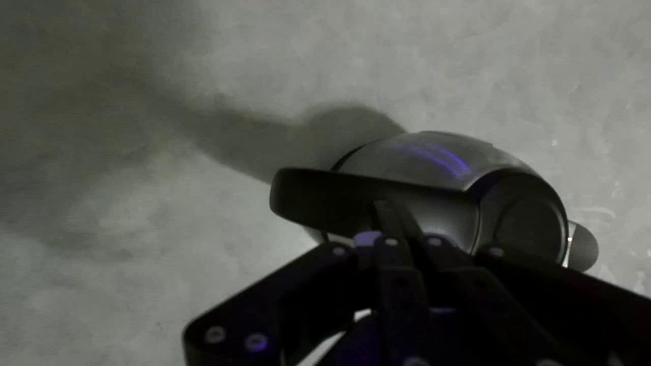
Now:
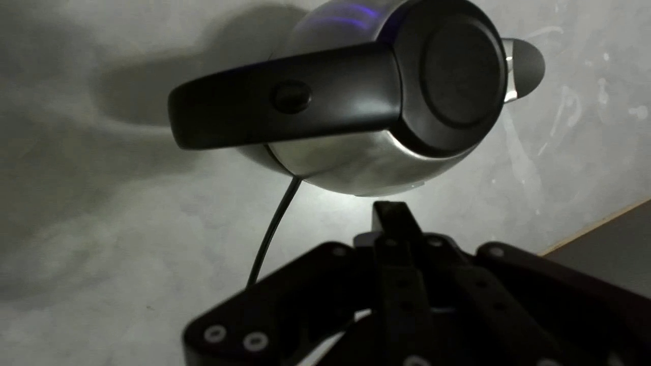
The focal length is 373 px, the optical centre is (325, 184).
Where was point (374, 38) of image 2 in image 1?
[465, 189]
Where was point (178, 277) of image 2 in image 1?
[196, 307]
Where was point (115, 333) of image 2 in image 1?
[118, 338]
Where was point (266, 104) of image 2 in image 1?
[365, 210]
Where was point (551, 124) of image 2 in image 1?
hidden
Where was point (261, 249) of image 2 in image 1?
hidden
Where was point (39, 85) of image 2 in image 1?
[162, 106]
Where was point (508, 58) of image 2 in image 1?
[569, 238]
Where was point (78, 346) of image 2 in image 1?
[81, 337]
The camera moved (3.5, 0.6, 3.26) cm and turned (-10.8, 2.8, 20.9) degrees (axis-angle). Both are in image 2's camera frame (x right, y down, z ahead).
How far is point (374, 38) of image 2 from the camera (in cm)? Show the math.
Match in image 1: (465, 189)
Lens distortion: small
With the camera's turn undone = (465, 189) rotated by (10.8, -2.8, -20.9) degrees = (428, 72)
Parallax in x = 428 - 374 = 54 px
Pixels from centre = 428 - 325 = 103 px
Depth = (focal length * move right - pixels from centre * move ahead) / parallax = (373 * 3.5 - 103 * 3.26) / 54 = (1305.5 - 335.78) / 54 = 969.72 / 54 = 18.0 cm
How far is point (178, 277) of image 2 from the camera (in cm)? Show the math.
Match in image 1: (196, 307)
Lens distortion: small
With the camera's turn undone = (196, 307) rotated by (10.8, -2.8, -20.9) degrees = (221, 274)
Parallax in x = 221 - 178 = 43 px
Pixels from centre = 221 - 325 = -104 px
Depth = (focal length * move right - pixels from centre * move ahead) / parallax = (373 * 3.5 - (-104) * 3.26) / 43 = (1305.5 - (-339.04)) / 43 = 1644.54 / 43 = 38.2 cm
